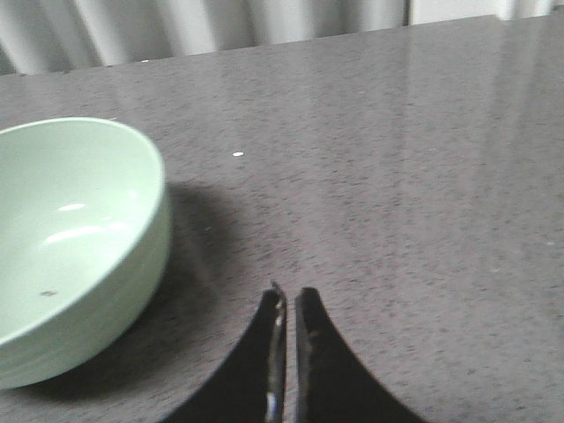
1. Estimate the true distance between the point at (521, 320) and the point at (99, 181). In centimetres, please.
31.5 centimetres.
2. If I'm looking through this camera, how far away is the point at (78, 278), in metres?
0.325 metres.
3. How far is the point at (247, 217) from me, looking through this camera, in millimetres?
364 millimetres.
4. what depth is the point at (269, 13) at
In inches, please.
23.9 inches.
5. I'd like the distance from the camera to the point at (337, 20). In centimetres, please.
60.6 centimetres.
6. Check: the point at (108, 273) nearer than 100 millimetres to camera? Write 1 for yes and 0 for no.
0
